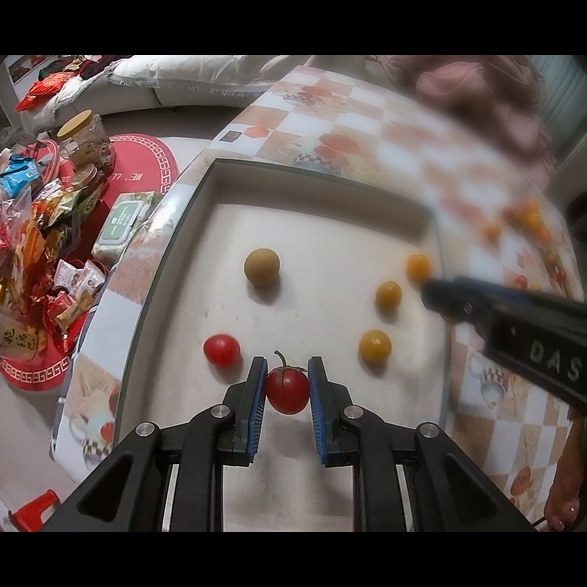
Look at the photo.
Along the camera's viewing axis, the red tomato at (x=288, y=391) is 11.0cm out.
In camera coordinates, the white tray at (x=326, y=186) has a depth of 20.7cm.
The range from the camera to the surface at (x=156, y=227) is 20.2cm.
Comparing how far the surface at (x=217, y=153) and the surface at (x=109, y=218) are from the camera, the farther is the surface at (x=109, y=218).
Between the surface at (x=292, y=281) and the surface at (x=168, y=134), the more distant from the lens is the surface at (x=168, y=134).
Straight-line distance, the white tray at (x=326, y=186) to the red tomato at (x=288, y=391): 17.4cm.
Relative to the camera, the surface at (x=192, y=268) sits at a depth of 18.7cm.
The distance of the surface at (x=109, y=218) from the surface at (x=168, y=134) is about 105.7cm.
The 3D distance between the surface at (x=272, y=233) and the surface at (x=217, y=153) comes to 13.4cm.
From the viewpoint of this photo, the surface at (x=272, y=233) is 20.7cm away.
